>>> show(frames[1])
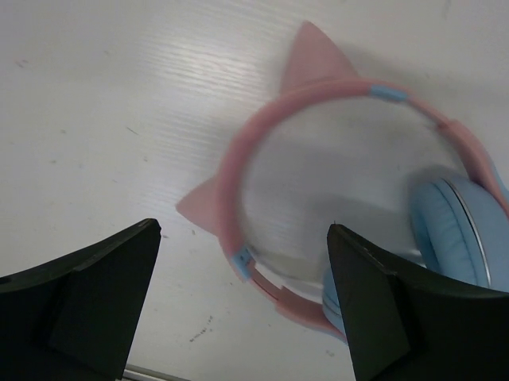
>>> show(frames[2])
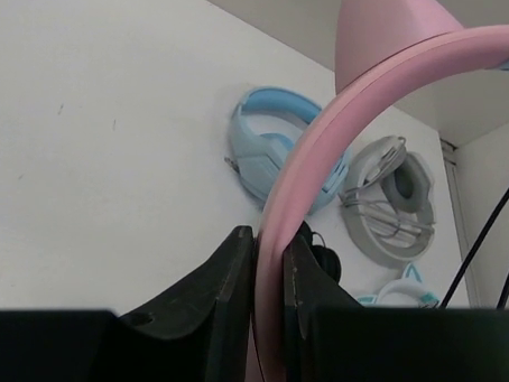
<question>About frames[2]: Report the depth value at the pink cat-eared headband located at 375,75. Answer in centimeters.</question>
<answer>12.5</answer>
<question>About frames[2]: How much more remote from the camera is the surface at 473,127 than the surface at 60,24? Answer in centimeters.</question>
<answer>43.1</answer>
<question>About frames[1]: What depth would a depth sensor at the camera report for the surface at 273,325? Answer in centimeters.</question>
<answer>28.9</answer>
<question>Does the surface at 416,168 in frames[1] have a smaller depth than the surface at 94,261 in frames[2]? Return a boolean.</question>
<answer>True</answer>
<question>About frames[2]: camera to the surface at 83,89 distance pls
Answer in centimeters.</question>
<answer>57.5</answer>
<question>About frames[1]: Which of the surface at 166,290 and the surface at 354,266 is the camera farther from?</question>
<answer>surface at 166,290</answer>
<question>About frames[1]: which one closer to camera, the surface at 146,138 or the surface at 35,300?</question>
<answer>surface at 35,300</answer>
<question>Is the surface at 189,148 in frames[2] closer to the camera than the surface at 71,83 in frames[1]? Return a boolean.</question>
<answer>False</answer>
